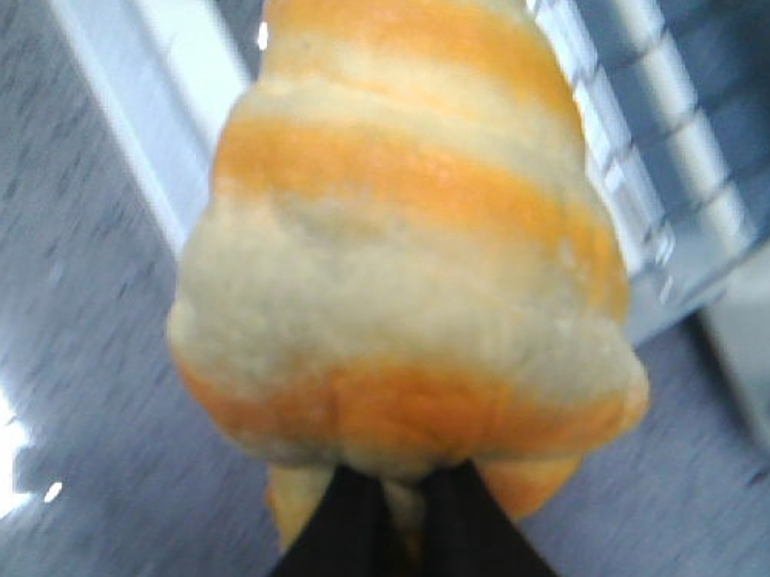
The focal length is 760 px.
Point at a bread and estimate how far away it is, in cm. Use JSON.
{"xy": [400, 304], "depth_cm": 10.1}
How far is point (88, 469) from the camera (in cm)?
23.2
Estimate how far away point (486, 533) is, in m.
0.09
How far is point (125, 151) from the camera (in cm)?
24.0
